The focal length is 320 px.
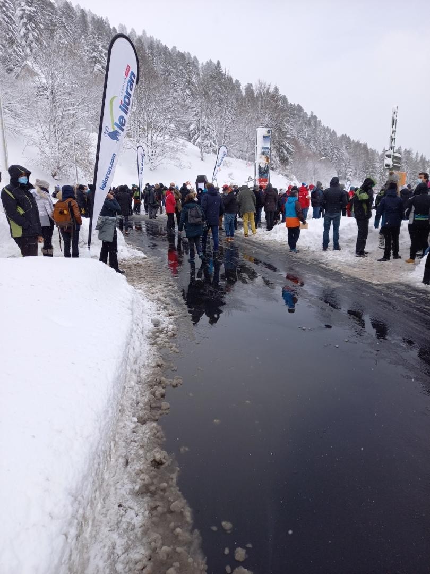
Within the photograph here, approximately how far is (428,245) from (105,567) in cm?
912

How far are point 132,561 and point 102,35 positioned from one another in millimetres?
84845

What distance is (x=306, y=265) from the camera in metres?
8.84

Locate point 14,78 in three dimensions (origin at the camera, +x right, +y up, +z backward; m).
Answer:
(-21.43, 22.28, -33.78)

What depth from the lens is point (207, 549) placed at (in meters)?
1.99

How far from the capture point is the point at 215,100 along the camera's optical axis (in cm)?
5212

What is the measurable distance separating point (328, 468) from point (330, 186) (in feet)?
30.2

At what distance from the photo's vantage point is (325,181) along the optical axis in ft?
260

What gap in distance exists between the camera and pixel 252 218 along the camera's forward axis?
13.3 meters

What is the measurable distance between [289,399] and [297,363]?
30.1 inches

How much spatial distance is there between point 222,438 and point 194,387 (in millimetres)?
840

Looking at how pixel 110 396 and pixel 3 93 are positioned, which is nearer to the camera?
pixel 110 396

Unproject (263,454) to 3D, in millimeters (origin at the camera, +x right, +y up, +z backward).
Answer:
(415, -1430, -2697)

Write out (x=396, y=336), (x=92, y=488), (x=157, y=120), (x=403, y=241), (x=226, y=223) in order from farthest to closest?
(x=157, y=120), (x=226, y=223), (x=403, y=241), (x=396, y=336), (x=92, y=488)

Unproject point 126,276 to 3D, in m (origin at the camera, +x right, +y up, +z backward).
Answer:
(-2.17, 0.25, -7.76)

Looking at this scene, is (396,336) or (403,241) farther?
(403,241)

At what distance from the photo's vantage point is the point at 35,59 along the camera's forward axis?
99.1 ft

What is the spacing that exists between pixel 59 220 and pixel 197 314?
4.48m

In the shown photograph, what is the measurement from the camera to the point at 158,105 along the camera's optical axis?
1495 inches

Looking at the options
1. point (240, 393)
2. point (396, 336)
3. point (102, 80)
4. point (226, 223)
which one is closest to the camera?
point (240, 393)

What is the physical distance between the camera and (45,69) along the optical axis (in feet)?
98.3

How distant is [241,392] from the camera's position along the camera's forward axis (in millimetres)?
3498

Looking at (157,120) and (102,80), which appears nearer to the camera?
(157,120)
